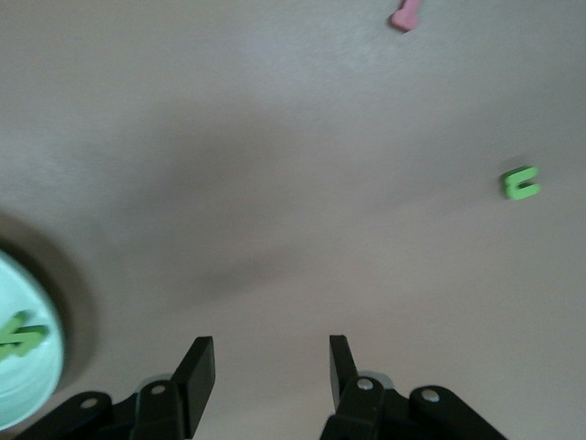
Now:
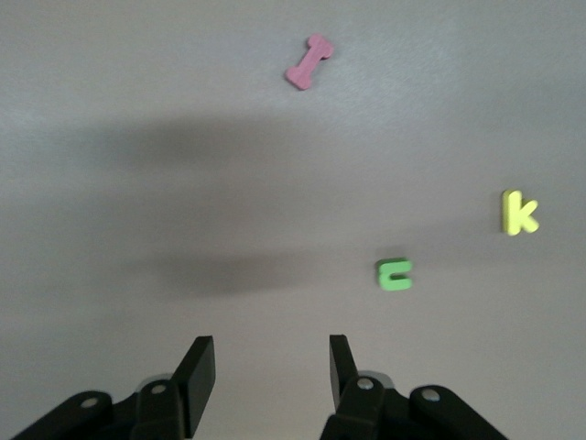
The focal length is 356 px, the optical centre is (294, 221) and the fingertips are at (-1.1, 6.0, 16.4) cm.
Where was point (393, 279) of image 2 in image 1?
[520, 188]
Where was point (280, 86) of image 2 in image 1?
[386, 34]
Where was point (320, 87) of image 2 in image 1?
[424, 23]
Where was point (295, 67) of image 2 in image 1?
[399, 10]
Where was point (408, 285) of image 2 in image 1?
[536, 190]
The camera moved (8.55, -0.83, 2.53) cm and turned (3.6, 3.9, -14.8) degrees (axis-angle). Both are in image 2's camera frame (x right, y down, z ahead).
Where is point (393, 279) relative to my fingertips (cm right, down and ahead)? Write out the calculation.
Same point in image 1: (520, 188)
Lens distortion: small
Corrected for the turn = (520, 188) rotated by (-3.6, -3.9, 14.8) degrees = (486, 265)
Disparity in x = 486 - 393 = 93 px
Pixels from centre = 486 - 294 = 192 px
Depth = (focal length * move right - pixels from centre * move ahead) / disparity = (356 * 8.55 - 192 * 2.53) / 93 = (3043.8 - 485.76) / 93 = 2558.04 / 93 = 27.5 cm
Right of the camera = (x - centre x) * depth / focal length = (393 - 294) * 27.5 / 356 = 7.6 cm
Down from the camera = (y - centre y) * depth / focal length = (279 - 221) * 27.5 / 356 = 4.5 cm
From the fingertips = (right, down, depth) - fingertips = (7.6, 4.5, 27.5) - (-1.1, 6.0, 16.4) = (8.7, -1.5, 11.1) cm
Between the fingers? no
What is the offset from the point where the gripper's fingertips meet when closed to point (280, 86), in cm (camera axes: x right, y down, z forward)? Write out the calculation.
Same point in image 1: (386, 34)
Lens distortion: small
Corrected for the turn = (386, 34) rotated by (-3.6, -3.9, 14.8) degrees = (398, 90)
Disparity in x = 398 - 280 = 118 px
Pixels from centre = 398 - 294 = 104 px
Depth = (focal length * move right - pixels from centre * move ahead) / disparity = (356 * 8.55 - 104 * 2.53) / 118 = (3043.8 - 263.12) / 118 = 2780.68 / 118 = 23.6 cm
Right of the camera = (x - centre x) * depth / focal length = (280 - 294) * 23.6 / 356 = -0.9 cm
Down from the camera = (y - centre y) * depth / focal length = (86 - 221) * 23.6 / 356 = -8.9 cm
From the fingertips = (right, down, depth) - fingertips = (-0.9, -8.9, 23.6) - (-1.1, 6.0, 16.4) = (0.2, -14.9, 7.2) cm
Between the fingers? no
